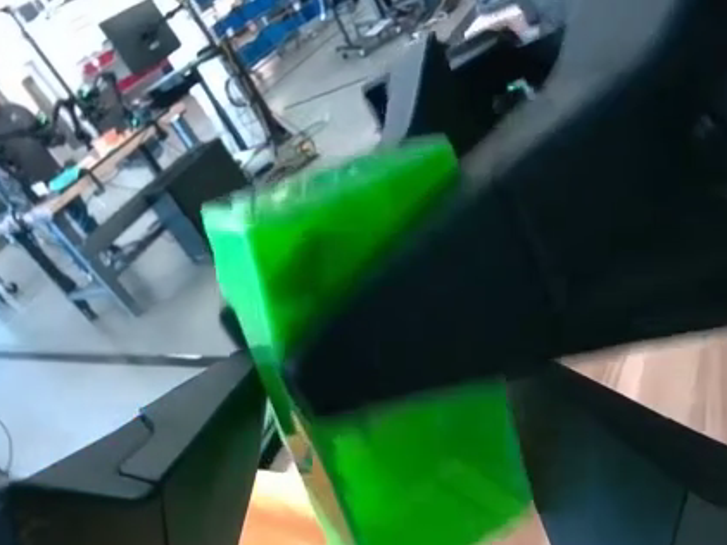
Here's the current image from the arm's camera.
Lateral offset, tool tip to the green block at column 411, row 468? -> Approximately 0.1 cm right.
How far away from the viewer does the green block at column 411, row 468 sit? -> Its depth is about 9.0 cm.
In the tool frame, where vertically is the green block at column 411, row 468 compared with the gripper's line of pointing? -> Nudge it 0.5 cm down.
